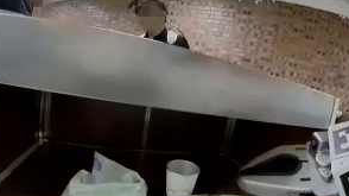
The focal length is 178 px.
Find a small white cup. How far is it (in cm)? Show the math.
Pixel: (182, 178)
Opposite edges: (166, 179), (197, 179)
Span in pixels = 197 - 166 = 31 px
Real span ≈ 6.4 cm
Distance = focal length · real span / span in pixels = 178 · 6.4 / 31 = 36.7 cm
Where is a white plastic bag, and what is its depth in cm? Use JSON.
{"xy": [101, 191], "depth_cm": 28.8}
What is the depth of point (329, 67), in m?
1.967
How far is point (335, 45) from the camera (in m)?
1.928
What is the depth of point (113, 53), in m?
0.194
